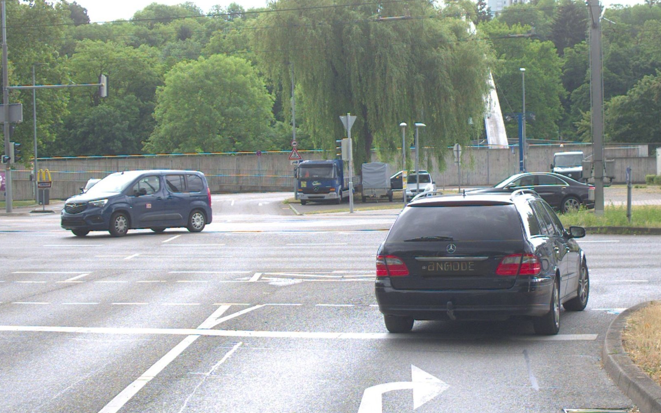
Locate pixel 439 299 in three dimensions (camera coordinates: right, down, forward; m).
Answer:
(1.05, 0.89, 13.49)

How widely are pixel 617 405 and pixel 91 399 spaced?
381 centimetres

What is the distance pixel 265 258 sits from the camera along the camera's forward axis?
93.2 ft

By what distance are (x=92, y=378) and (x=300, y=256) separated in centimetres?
1740

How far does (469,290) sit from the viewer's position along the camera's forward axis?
13.4m

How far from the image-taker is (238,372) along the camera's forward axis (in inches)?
469

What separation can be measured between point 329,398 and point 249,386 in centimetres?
91

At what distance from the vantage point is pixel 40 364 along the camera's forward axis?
12.4 metres

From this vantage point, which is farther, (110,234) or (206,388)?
(110,234)

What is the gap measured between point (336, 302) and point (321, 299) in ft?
1.71

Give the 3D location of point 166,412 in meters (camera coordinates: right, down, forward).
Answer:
(-1.15, 1.43, 9.82)

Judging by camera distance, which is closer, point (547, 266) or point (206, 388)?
point (206, 388)

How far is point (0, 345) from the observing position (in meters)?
13.9

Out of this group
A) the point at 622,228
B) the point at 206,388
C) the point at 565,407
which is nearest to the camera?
the point at 565,407

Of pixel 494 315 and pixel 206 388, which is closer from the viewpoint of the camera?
pixel 206 388

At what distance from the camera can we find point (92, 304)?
1877cm

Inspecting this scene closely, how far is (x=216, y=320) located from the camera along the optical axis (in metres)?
16.3

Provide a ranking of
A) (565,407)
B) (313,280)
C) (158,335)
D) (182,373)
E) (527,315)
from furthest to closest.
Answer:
(313,280), (158,335), (527,315), (182,373), (565,407)

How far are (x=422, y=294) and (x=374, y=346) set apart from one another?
2.38 ft

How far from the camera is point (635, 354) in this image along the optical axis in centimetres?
1205

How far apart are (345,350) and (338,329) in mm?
1853

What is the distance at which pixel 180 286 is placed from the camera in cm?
2217

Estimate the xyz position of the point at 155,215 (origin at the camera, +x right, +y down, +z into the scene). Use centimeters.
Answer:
(-470, 25, 3773)
